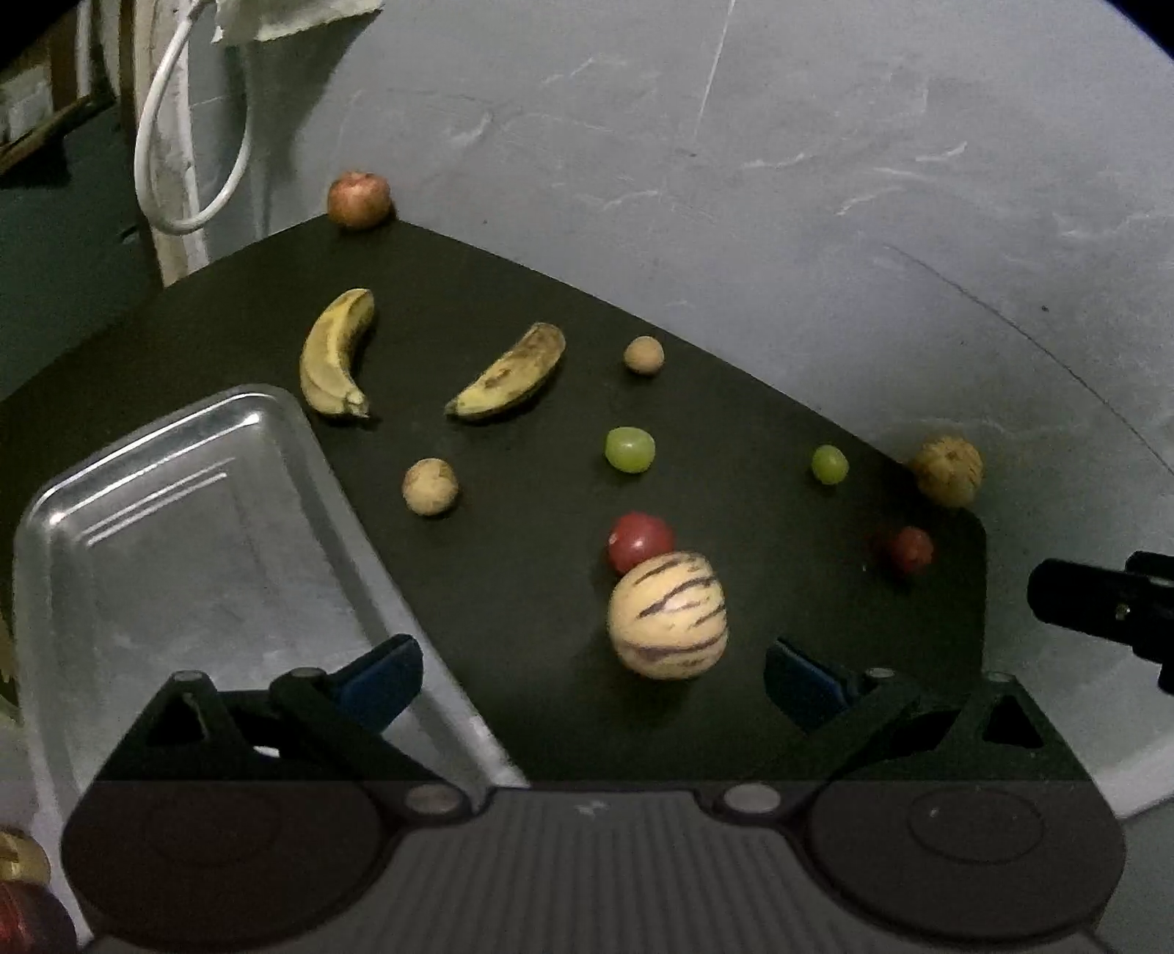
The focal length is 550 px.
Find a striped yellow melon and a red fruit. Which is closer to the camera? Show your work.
Striped yellow melon: pixel (666, 615), depth ≈ 20.4 cm
Red fruit: pixel (639, 541), depth ≈ 24.7 cm
Compare the depths: 20.4 < 24.7
Answer: striped yellow melon
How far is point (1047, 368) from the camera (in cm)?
26.9
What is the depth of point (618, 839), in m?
0.051
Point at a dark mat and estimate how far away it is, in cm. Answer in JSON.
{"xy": [514, 294], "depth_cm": 41.4}
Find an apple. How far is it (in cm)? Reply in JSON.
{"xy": [358, 199], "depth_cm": 41.8}
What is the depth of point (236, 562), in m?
0.224
